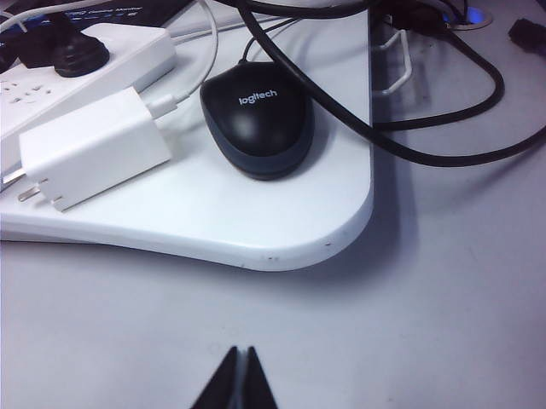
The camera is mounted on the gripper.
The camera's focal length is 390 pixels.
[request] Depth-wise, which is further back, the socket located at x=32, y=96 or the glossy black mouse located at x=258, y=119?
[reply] The socket, by depth.
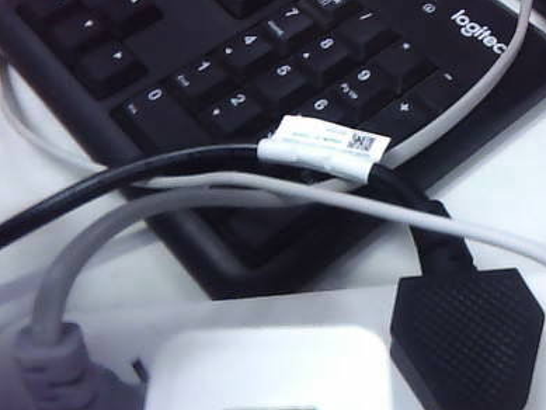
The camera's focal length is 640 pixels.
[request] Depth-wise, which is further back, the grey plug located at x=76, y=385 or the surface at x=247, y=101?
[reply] The surface at x=247, y=101, by depth.
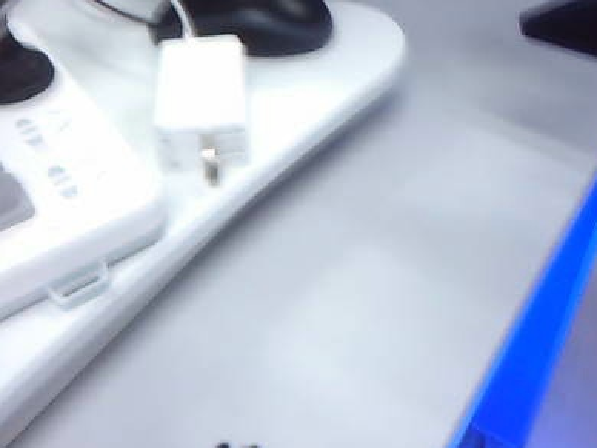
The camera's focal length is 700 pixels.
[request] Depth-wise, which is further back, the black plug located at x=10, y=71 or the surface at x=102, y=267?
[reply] The black plug located at x=10, y=71, by depth.
